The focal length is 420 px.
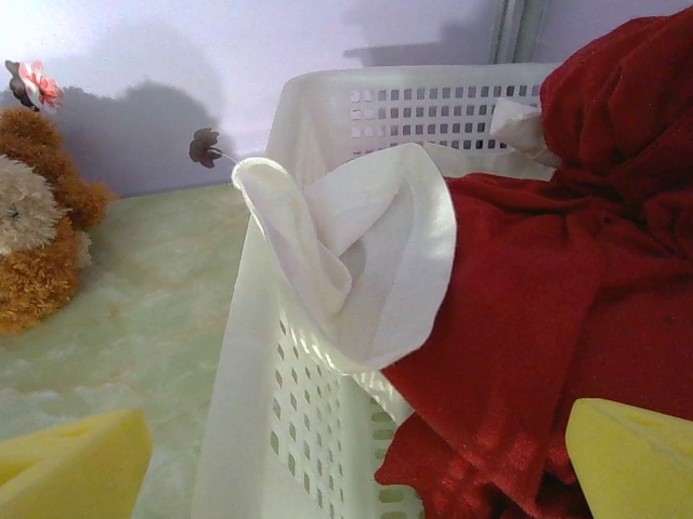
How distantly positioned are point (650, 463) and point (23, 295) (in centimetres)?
30.7

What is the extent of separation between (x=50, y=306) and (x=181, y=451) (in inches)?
5.56

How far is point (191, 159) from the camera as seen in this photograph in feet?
1.407

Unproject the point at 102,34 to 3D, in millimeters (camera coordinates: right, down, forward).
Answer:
(-207, -189, 348)

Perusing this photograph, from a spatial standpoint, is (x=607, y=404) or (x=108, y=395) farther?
(x=108, y=395)

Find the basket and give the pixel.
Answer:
(357, 97)

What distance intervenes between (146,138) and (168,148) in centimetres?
2.1

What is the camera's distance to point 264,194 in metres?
0.156

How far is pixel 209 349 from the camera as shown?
10.05 inches

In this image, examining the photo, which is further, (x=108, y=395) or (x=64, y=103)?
(x=64, y=103)

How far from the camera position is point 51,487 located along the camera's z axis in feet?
0.216

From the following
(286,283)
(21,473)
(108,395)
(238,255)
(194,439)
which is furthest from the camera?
(238,255)

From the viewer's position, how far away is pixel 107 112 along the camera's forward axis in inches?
15.13

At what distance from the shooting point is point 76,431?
0.079 metres

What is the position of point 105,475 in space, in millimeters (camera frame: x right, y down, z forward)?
(-47, 41, 80)

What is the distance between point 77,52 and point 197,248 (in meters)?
0.200

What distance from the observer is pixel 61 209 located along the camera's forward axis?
0.277 m

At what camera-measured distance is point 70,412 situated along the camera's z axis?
22.6cm
